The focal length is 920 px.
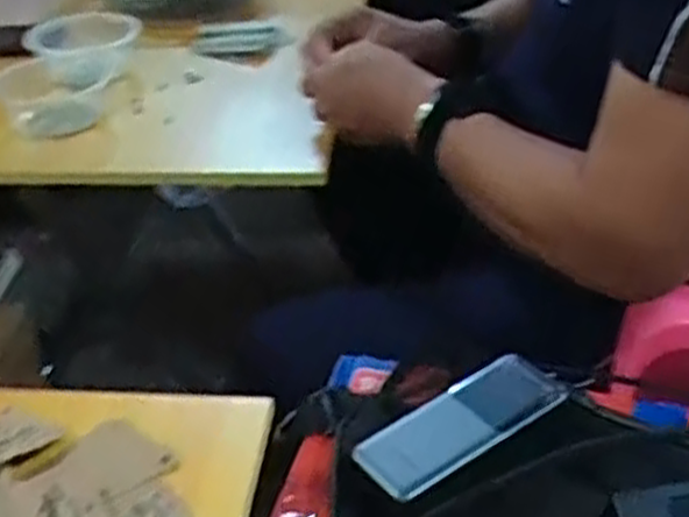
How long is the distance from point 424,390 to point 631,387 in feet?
0.451

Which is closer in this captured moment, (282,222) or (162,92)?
(162,92)

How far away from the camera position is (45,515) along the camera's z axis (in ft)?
1.520

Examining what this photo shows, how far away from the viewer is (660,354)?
67.5 cm

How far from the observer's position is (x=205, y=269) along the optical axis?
4.901 ft

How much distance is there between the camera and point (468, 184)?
70.2cm

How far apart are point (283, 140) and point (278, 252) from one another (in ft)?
1.392

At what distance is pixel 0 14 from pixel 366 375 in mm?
992

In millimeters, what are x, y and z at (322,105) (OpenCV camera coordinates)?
(-19, -135, 815)

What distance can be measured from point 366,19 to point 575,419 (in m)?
0.459

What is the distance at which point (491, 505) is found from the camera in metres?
0.514

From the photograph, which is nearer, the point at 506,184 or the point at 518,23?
the point at 506,184

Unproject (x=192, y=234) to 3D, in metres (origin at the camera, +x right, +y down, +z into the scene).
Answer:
(-0.237, -0.037, 1.446)

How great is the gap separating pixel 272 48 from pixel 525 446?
692 millimetres

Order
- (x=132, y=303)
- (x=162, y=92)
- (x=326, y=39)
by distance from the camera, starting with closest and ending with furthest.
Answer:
(x=326, y=39)
(x=162, y=92)
(x=132, y=303)

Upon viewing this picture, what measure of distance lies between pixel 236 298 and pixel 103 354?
27.1cm

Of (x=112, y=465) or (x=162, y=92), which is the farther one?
(x=162, y=92)

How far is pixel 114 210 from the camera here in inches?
56.87

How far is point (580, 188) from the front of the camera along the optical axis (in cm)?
62.0

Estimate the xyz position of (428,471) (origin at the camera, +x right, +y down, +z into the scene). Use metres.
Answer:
(0.048, 0.121, 0.521)

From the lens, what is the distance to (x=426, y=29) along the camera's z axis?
896 millimetres

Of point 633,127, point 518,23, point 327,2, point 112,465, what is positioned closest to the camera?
point 112,465

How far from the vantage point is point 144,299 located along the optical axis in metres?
1.537
